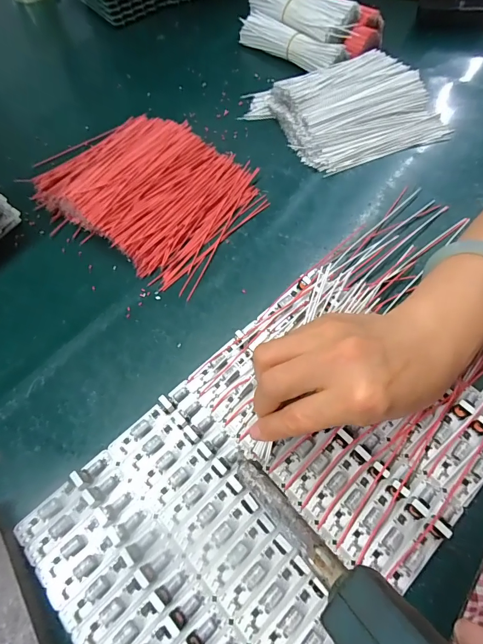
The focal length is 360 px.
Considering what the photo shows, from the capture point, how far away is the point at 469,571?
0.22 m

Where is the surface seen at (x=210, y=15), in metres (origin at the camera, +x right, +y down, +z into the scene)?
(-0.046, -0.449, 0.529)

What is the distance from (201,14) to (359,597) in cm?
69.4

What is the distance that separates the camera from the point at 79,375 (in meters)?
0.28

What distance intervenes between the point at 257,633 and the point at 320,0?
629 mm

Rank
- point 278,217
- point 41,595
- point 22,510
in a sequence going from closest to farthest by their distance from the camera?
1. point 41,595
2. point 22,510
3. point 278,217

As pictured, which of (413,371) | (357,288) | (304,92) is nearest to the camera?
(413,371)

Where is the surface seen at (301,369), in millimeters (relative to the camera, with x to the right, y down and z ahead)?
(33, 27, 201)

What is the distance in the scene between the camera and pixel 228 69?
472mm

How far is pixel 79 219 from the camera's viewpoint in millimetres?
336

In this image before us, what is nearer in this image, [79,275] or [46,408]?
[46,408]

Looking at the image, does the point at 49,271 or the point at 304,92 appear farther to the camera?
the point at 304,92

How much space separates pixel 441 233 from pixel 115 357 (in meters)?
0.31

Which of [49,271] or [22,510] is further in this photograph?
[49,271]

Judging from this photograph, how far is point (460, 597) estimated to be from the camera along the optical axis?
0.21 m

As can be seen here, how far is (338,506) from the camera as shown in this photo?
0.24m

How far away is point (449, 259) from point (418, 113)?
0.785ft

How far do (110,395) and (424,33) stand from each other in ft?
1.90

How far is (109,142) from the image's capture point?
0.40 meters

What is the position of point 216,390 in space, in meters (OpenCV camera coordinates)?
(-0.019, 0.052, 0.275)

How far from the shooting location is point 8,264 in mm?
340

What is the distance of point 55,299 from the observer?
32.1cm

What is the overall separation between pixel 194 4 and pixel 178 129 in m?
0.33
